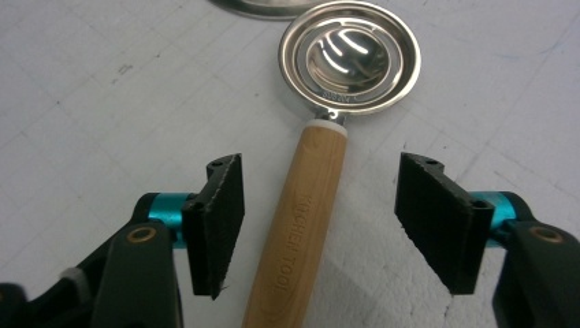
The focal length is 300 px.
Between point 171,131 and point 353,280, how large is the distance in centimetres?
11.7

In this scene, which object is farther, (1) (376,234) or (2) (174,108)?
(2) (174,108)

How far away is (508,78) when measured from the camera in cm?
15.7

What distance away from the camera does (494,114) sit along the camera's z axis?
5.92 inches

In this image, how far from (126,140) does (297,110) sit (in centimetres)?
9.3

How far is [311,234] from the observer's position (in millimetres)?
117

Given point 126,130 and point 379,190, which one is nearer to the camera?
point 379,190

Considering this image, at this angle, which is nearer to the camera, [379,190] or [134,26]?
[379,190]

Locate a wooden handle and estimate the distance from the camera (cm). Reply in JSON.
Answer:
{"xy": [301, 226], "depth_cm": 11.7}

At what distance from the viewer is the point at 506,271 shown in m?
0.064

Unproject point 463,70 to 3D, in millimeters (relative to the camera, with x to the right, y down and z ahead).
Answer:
(95, -51, 161)

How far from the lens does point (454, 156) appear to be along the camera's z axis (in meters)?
0.143

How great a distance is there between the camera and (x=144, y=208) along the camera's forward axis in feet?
0.241

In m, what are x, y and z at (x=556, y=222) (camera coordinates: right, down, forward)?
(0.117, 0.026, 0.129)

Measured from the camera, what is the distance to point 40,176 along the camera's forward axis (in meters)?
0.153

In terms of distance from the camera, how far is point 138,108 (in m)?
0.165

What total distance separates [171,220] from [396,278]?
0.319 feet

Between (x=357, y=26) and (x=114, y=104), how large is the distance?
14.3cm
